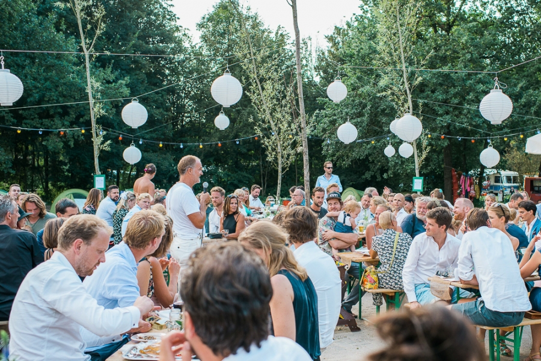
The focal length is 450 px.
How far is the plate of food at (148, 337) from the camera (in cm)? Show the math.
Opposite edges: (130, 337), (165, 334)
Physical size: about 19.3 cm
Size in the image = sqrt((165 - 130)^2 + (337 - 334)^2) = 35 px
Distance from the camera = focal length * physical size / size in the image = 450 * 19.3 / 35 = 248.1 cm
